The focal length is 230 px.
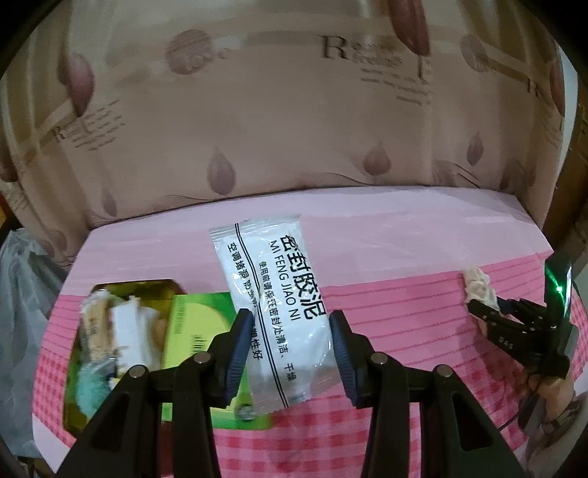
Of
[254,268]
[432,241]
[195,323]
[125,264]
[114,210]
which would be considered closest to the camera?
[254,268]

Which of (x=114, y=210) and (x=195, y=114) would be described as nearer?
(x=195, y=114)

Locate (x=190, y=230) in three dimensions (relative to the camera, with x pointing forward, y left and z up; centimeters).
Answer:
(37.9, 17.8, 4.0)

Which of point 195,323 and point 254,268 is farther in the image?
point 195,323

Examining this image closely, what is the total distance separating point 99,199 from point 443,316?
70.3 centimetres

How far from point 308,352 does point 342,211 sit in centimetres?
29.5

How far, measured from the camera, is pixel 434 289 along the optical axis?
0.854ft

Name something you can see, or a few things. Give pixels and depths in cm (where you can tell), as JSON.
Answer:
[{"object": "green box", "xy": [199, 324], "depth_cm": 19.2}, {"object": "dark tray", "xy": [160, 296], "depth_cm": 27.0}, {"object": "grey plastic bag", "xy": [22, 294]}, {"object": "patterned beige curtain", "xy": [294, 110], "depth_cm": 30.8}, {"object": "cream cloth", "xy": [478, 285], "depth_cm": 23.0}]

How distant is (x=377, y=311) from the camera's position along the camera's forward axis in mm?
252

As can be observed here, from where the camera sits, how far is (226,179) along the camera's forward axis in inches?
15.69

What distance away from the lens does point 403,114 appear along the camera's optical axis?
296mm

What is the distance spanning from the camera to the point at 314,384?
0.110 metres

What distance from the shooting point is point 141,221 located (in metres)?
0.420

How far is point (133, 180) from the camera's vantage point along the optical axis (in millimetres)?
373

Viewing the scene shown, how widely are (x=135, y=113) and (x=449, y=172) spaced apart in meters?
0.638

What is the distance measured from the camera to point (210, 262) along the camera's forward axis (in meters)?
0.327

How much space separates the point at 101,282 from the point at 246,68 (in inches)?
17.73

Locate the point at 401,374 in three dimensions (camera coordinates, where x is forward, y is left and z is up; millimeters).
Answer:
(65, -40, -44)
